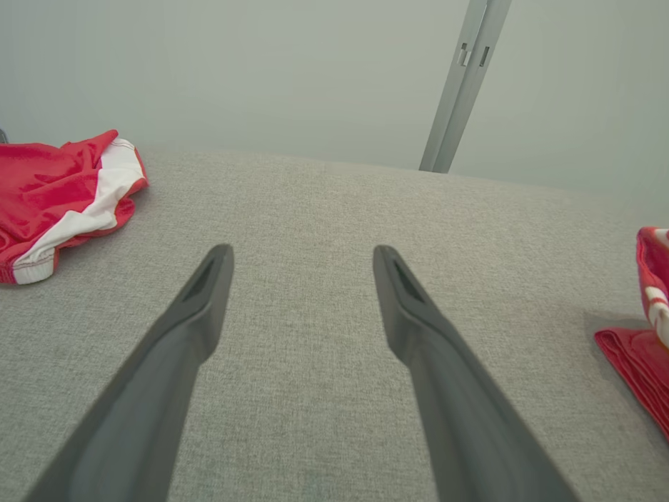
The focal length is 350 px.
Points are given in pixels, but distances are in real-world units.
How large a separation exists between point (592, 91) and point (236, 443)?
84.6 centimetres

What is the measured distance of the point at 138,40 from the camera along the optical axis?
22.57 inches

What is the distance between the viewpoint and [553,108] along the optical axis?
2.329ft

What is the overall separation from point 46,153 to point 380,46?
0.563 m

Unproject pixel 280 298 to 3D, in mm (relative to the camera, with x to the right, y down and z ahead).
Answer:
(-36, 32, 235)

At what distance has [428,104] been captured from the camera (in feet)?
2.304

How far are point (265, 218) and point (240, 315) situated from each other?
4.30 inches

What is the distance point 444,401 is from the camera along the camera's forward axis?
0.233ft

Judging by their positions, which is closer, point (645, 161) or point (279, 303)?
point (279, 303)

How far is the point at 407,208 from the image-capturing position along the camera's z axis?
35.6 cm

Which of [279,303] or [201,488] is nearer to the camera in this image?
[201,488]

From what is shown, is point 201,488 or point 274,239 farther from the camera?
point 274,239

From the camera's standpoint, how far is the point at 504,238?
33.9 centimetres

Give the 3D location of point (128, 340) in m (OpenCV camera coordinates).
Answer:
(-0.119, 0.052, 0.191)

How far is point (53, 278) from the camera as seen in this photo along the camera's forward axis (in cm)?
21.4

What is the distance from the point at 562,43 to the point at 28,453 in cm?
86.6

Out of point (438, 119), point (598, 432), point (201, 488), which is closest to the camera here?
point (201, 488)

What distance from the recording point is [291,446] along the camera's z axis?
0.170m

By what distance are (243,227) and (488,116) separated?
2.053 feet

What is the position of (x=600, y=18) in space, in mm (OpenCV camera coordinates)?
(457, -399, 611)

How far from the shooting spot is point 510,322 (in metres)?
0.255

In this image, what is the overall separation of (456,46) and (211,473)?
0.737m

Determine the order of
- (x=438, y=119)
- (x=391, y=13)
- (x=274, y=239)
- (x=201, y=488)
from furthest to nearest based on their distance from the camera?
(x=438, y=119) → (x=391, y=13) → (x=274, y=239) → (x=201, y=488)
